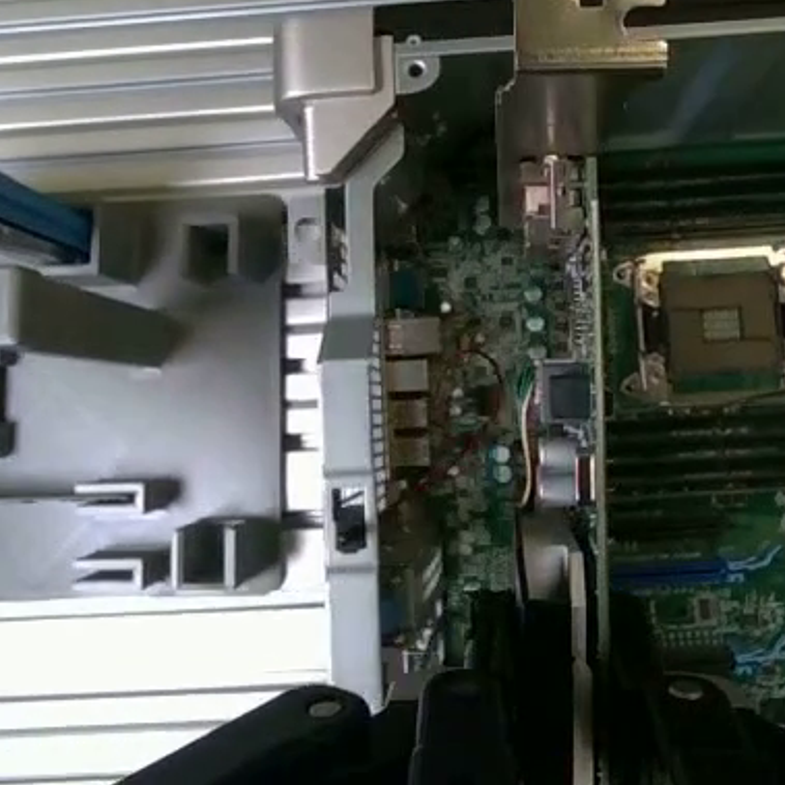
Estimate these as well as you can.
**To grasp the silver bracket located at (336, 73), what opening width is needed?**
roughly 40 millimeters

